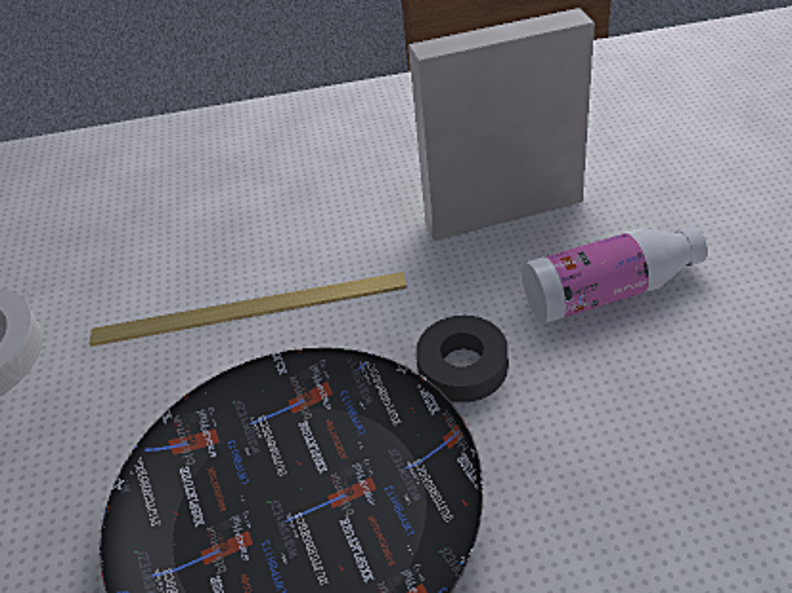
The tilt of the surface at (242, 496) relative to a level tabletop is 0°.
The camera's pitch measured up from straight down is 44°.
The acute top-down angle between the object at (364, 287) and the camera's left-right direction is 9°.
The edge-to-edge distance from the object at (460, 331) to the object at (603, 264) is 0.036 metres.
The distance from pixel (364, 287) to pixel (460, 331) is 0.103 metres.
